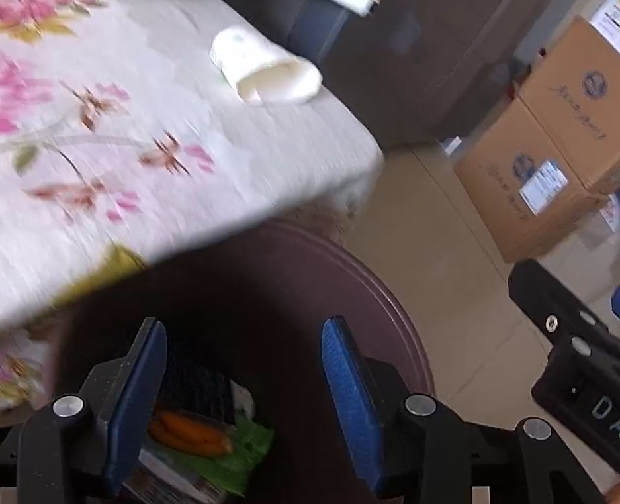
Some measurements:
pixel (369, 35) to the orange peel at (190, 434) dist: 55.7cm
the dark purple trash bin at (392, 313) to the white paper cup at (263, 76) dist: 22.0cm
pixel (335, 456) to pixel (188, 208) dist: 26.2cm
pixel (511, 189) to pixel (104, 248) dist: 102.9cm
